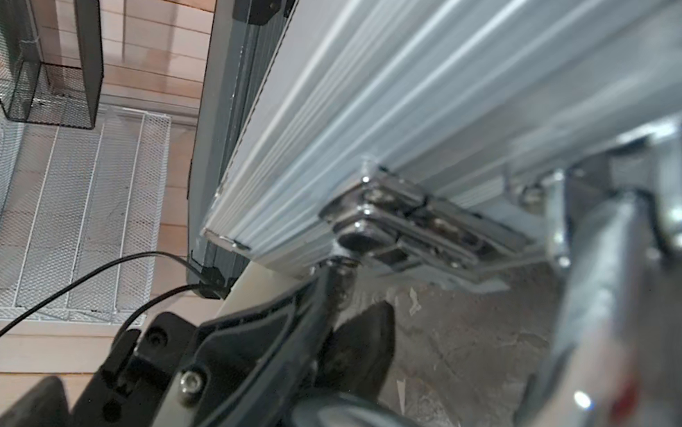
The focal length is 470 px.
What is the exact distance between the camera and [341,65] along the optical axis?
2.83 inches

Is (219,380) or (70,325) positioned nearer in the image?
(219,380)

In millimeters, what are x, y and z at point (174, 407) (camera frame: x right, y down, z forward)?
(-51, 54, 147)

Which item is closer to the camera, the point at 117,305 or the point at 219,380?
the point at 219,380

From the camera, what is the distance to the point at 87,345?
2.532 ft

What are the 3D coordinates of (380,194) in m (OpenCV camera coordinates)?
(0.007, -0.004, 0.088)

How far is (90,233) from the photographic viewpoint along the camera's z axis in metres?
0.728

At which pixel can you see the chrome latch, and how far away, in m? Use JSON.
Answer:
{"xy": [405, 224], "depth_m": 0.092}

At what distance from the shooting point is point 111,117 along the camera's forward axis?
30.97 inches

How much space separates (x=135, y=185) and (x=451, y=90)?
31.50 inches

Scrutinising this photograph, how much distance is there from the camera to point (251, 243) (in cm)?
15.6

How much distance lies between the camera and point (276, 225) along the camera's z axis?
0.134 meters

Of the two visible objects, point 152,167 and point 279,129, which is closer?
point 279,129

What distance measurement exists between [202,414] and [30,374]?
75.8cm

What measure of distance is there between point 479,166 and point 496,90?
17 millimetres

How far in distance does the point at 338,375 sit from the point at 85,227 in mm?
733

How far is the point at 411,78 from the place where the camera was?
0.065m

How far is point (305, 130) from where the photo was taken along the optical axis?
0.087 metres
